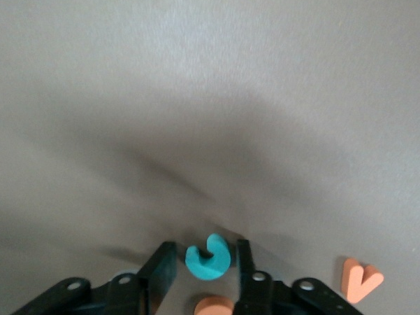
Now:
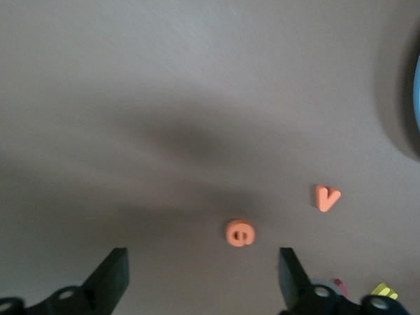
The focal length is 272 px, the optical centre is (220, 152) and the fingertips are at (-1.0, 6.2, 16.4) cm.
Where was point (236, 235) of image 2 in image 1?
out of view
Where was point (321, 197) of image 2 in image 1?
[352, 279]
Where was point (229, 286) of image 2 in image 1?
out of view
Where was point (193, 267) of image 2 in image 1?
out of view
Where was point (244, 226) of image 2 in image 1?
[223, 310]
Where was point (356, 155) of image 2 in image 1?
[417, 219]
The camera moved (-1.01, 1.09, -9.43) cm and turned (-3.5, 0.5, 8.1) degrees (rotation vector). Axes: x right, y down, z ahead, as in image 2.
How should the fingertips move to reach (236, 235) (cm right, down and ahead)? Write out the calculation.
In image 1: out of view, so can't triangulate
Depth ≈ 25.8 cm
Right of the camera = (x - centre x) · depth / focal length = (236 - 220) · 25.8 / 272 = 1.5 cm
Down from the camera = (y - centre y) · depth / focal length = (235 - 152) · 25.8 / 272 = 7.9 cm
From the fingertips = (right, down, depth) - fingertips = (1.5, 7.9, 25.8) - (-1.0, 6.2, 16.4) = (2.5, 1.7, 9.4) cm
Is that point where the fingertips would close? no
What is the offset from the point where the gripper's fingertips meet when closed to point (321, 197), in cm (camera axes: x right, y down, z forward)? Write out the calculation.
In image 1: (352, 279)
Lens distortion: small
Corrected for the turn = (352, 279) rotated by (3.5, -0.5, -8.1) degrees = (361, 240)
Shift in y = 240 - 197 = 43 px
Pixels from centre = 240 - 152 = 88 px
Depth = (focal length · move down - pixels from centre · move ahead) / shift = (272 · 1.09 - 88 · (-9.43)) / 43 = (296.48 - (-829.84)) / 43 = 1126.32 / 43 = 26.2 cm
Right of the camera = (x - centre x) · depth / focal length = (321 - 220) · 26.2 / 272 = 9.7 cm
Down from the camera = (y - centre y) · depth / focal length = (197 - 152) · 26.2 / 272 = 4.3 cm
From the fingertips = (right, down, depth) - fingertips = (9.7, 4.3, 26.2) - (-1.0, 6.2, 16.4) = (10.7, -1.9, 9.8) cm
Is that point where the fingertips would close? no
